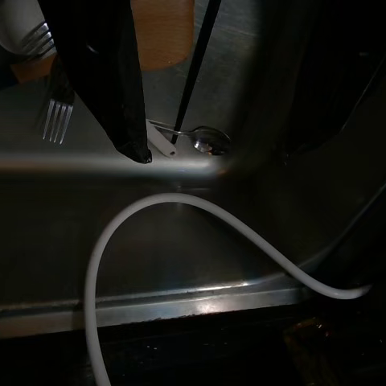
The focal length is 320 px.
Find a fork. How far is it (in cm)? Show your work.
Position in the image: (55, 116)
Edge pixels: (48, 98), (74, 102)
Span in the image = √((74 − 48)² + (102 − 98)²) = 26 px
Actual span ≈ 2.7 cm
Distance = focal length × actual span / span in the image = 320 × 2.7 / 26 = 33.2 cm
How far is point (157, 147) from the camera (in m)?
0.42
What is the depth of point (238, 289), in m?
0.35
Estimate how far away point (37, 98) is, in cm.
34.4
